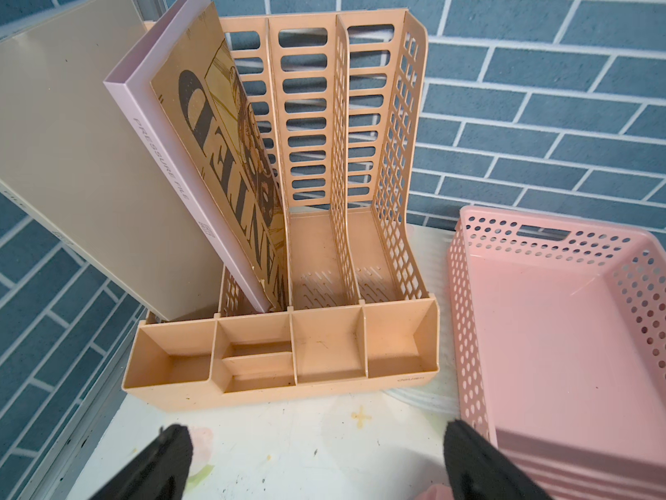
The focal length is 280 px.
What distance is pixel 3,458 from the camera at? I need it in cm.
=> around 26.8 centimetres
Estimate the distance from the camera to pixel 513,328. I need it in cm.
=> around 40.0 centimetres
Which would the camera see as farther away: pixel 252,190 or pixel 222,121?
=> pixel 252,190
Okay, pixel 51,15 versus pixel 565,288: which one's closer to the camera?
=> pixel 51,15
Estimate, in the real 3D scene, the distance from pixel 3,458 to pixel 252,190. I need it in cm.
=> around 38.4 centimetres
What's the depth to pixel 27,343? I need it in cm.
=> around 28.3 centimetres
How far is pixel 51,15 away from pixel 27,343? I need it in cm.
=> around 30.0 centimetres
